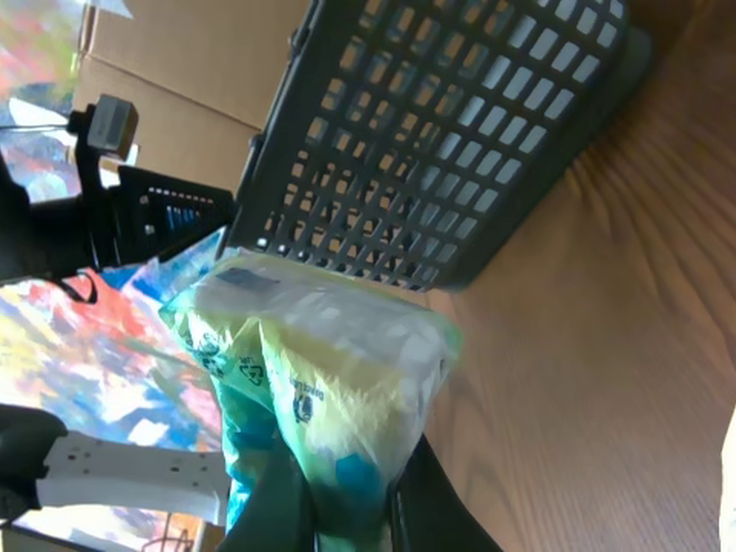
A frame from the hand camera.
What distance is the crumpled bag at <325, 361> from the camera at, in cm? 7.6 centimeters.
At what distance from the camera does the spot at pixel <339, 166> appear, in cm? 45.5 centimeters.
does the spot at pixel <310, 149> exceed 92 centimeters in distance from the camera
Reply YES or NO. NO.
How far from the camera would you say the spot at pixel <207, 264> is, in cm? 104.8 centimeters.
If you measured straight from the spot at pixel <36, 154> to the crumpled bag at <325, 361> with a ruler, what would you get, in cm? 107.4 centimeters.
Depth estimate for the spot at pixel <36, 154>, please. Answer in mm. 908 millimeters.
